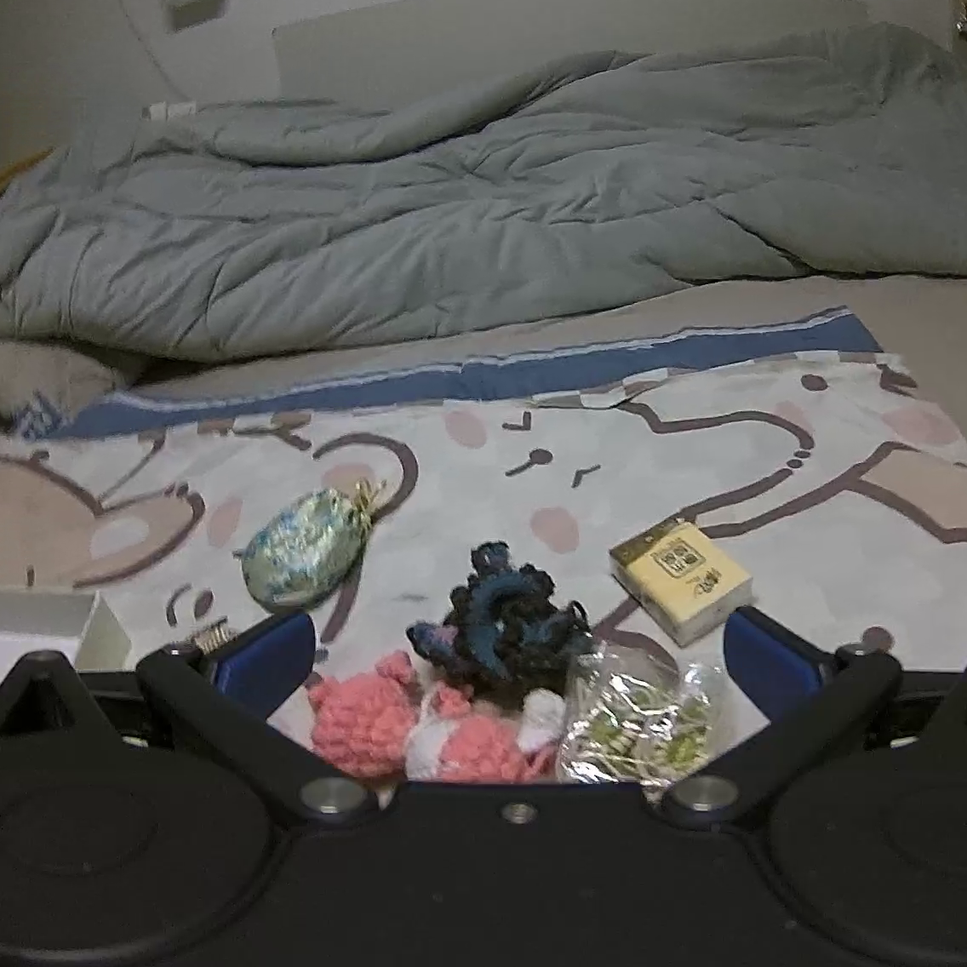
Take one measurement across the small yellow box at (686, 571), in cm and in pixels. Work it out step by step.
Real size ≈ 5.5 cm
Edges: (645, 609), (716, 544)
Size in pixels = √((716 - 645)² + (609 - 544)²) = 96 px
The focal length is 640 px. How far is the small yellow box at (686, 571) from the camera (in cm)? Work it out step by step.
Distance from the camera = focal length · real size / size in pixels = 640 · 5.5 / 96 = 36.7 cm
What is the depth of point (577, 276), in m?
0.67
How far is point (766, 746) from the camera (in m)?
0.06
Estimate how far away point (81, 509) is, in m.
0.48
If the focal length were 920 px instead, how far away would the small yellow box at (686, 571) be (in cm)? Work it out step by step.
Distance from the camera = focal length · real size / size in pixels = 920 · 5.5 / 96 = 52.7 cm
